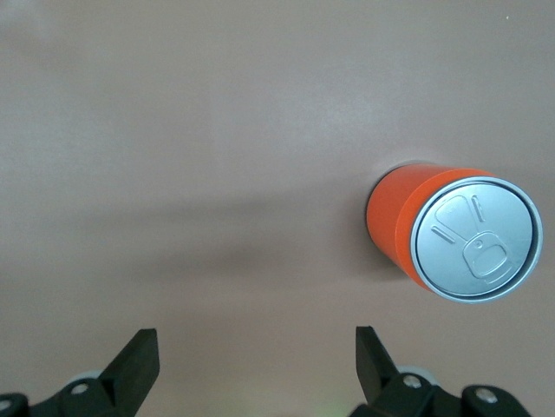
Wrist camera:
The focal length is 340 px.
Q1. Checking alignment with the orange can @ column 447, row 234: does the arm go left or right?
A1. right

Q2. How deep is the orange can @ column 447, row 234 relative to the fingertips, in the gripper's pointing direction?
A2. 10.2 in

